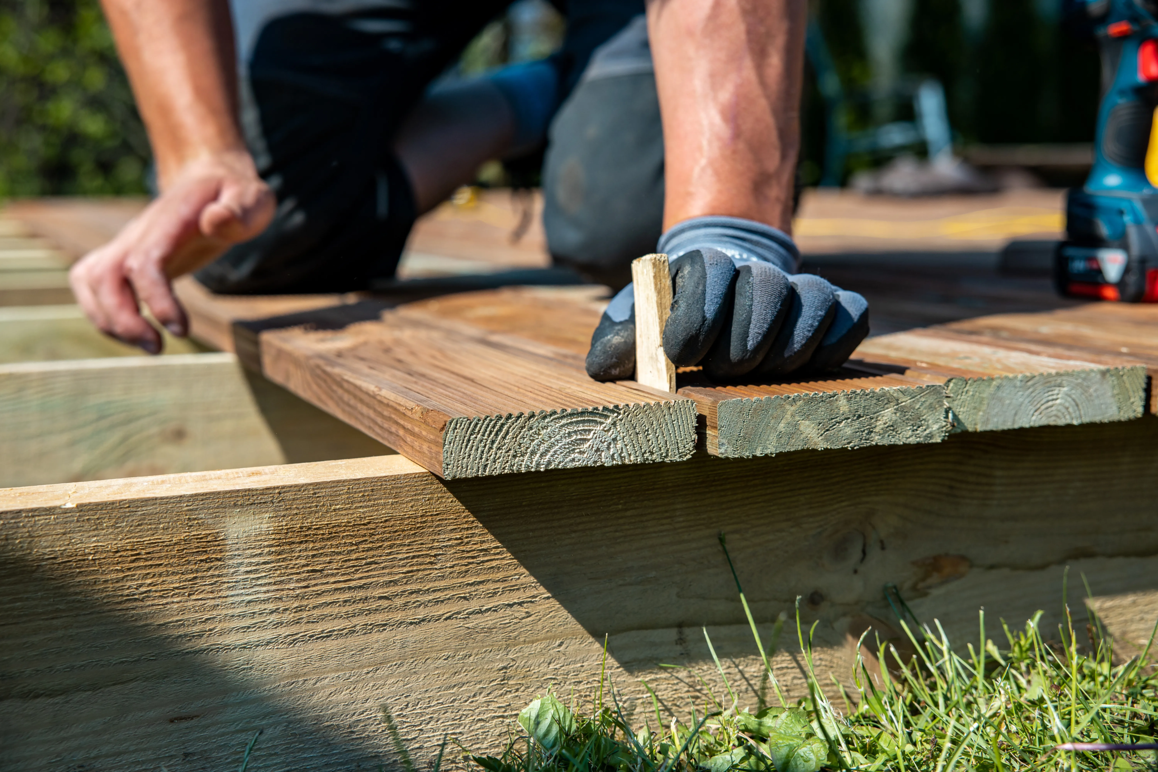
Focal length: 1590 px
What is the Euclidean distance between the glove cuff @ 732,241 and the black and gray work glove @ 735,307? No need to be exact. Tell me briefly. Approximately 10 centimetres.
